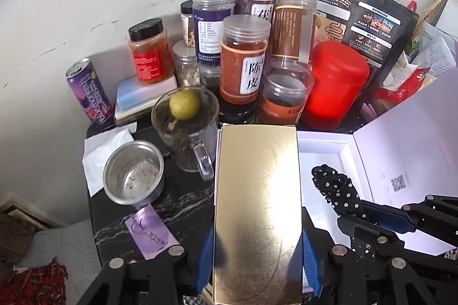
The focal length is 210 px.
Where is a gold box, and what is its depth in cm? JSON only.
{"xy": [259, 249], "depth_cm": 9.3}
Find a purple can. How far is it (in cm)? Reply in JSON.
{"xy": [89, 102], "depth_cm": 27.2}
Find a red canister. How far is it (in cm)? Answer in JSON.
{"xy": [341, 70], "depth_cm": 27.0}
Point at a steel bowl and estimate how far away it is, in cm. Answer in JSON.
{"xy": [134, 181], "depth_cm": 29.0}
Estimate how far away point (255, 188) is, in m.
0.103
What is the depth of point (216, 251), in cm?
9.2
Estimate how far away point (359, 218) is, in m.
0.137
